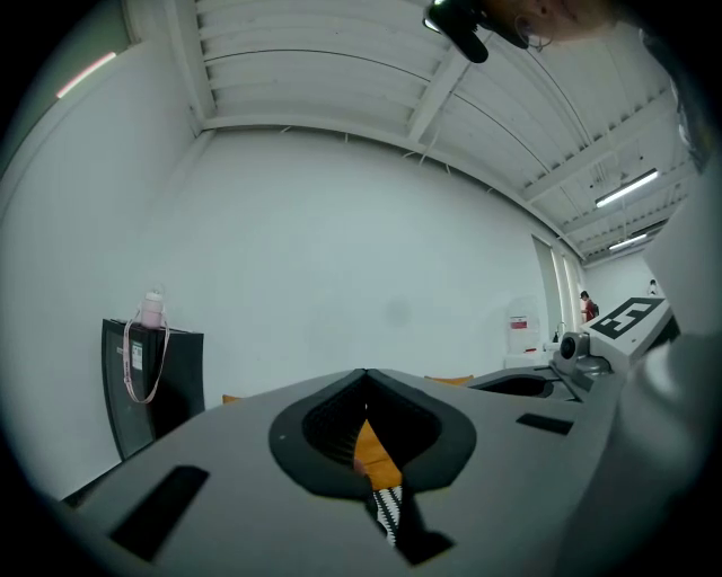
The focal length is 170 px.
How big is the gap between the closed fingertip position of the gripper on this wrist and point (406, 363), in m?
0.949

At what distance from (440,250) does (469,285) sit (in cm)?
36.5

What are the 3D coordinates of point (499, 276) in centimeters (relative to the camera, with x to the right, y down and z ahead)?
(127.9, -10.9, 133.5)

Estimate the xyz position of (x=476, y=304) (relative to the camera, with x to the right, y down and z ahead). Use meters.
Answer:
(0.895, 0.129, 1.179)

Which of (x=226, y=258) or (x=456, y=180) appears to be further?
(x=456, y=180)

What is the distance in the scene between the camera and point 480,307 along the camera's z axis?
1.185 metres

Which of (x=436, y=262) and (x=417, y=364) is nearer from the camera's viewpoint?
(x=417, y=364)

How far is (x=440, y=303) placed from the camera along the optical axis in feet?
3.564

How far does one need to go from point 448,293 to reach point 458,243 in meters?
0.461

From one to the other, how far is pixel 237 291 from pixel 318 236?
54.8cm

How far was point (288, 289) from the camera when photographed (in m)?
0.858

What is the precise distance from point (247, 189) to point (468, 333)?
1.822m

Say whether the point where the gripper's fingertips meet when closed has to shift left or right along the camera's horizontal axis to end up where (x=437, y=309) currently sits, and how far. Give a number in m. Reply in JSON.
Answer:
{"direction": "right", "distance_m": 0.491}

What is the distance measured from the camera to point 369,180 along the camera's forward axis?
1.162 meters

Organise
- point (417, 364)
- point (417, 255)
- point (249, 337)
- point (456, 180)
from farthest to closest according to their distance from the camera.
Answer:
point (456, 180) > point (417, 255) > point (417, 364) > point (249, 337)

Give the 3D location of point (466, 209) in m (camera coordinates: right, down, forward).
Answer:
(1.011, -0.769, 1.408)

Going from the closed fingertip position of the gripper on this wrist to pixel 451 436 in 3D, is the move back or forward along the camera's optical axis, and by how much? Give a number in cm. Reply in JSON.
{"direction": "back", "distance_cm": 6.6}

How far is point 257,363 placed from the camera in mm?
738

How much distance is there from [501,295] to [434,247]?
0.823 metres

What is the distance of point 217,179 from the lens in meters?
0.851

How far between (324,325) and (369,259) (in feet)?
1.524

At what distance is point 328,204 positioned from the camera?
40.53 inches

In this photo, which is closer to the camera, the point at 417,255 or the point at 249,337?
the point at 249,337

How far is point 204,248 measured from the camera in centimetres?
76.3

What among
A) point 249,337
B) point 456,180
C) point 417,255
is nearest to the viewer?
point 249,337

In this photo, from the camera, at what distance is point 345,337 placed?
0.885m

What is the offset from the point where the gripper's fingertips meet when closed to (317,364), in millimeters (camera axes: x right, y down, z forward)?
(-235, 339, 706)
